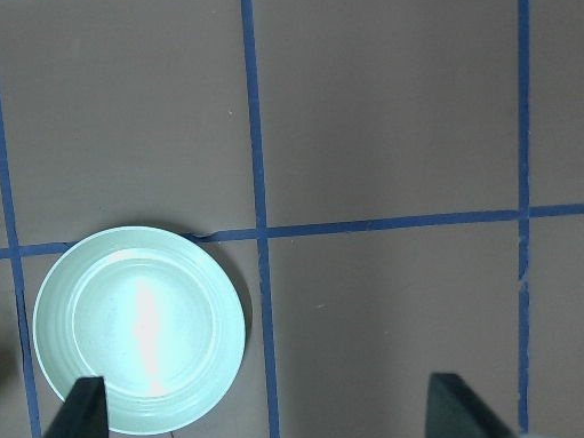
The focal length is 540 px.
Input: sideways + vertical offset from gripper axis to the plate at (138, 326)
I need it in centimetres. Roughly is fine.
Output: It's 10 cm to the left and 10 cm down in the gripper's frame.
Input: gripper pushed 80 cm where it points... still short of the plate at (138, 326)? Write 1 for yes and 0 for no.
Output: 0
